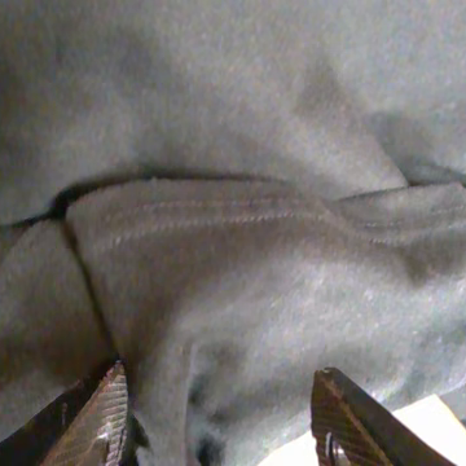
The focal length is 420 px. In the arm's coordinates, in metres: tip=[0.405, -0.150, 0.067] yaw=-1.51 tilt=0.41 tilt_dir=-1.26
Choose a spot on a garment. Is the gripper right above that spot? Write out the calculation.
Garment: at (240, 193)
Spot straight below the gripper: (198, 349)
Offset right in the picture: about 0.020 m
Offset up in the picture: about 0.034 m
Picture right, in the arm's axes = (cos(yaw), sin(yaw)) = (cos(-1.51), sin(-1.51)) = (0.061, -0.998)
Picture up, in the arm's axes = (-sin(yaw), cos(yaw)) = (0.998, 0.061)
Move = offset right * picture right + offset up * picture up = 0.020 * (0.061, -0.998) + 0.034 * (0.998, 0.061) = (0.035, -0.018) m
Goal = tip + move = (0.405, -0.150) + (0.035, -0.018) = (0.440, -0.168) m
Length of the move = sqrt(0.035^2 + (-0.018)^2) = 0.039 m
Lined up (within 0.02 m)? 0.039 >= 0.02, so no
